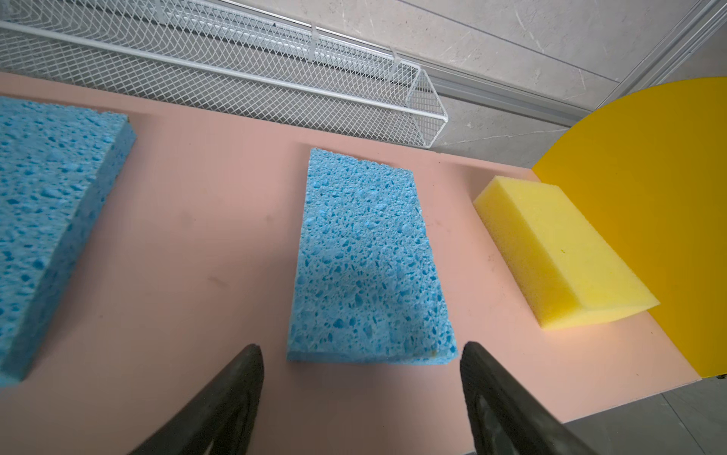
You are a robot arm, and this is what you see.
Input: If the blue sponge near (369,307) were slid straight toward the yellow sponge near (579,286), would it move left or right across the image?
A: left B: right
Output: B
Input: Suppose the frame gets spun around a half turn. Would the yellow sponge near (579,286) then be to the left or right of the blue sponge near (369,307)?
A: right B: left
Output: B
